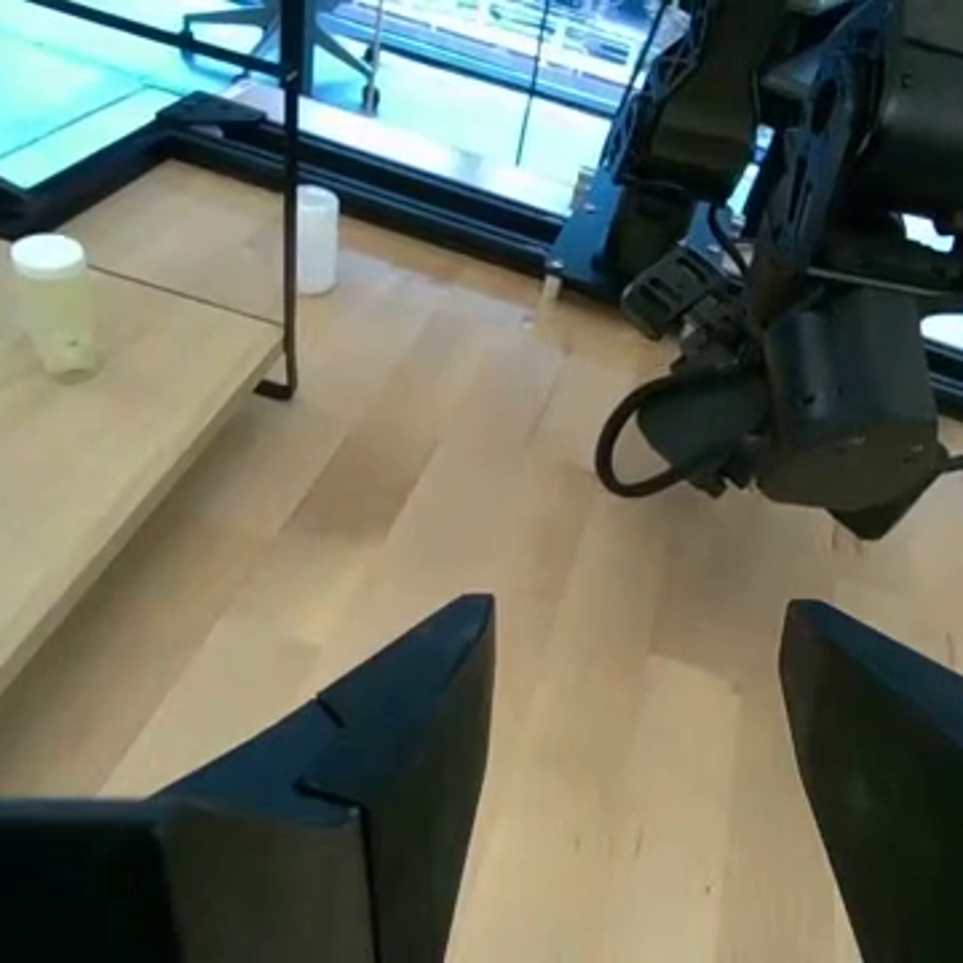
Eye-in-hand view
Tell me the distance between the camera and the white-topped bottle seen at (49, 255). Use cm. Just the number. 35.6
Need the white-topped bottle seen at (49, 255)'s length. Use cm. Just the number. 6.5
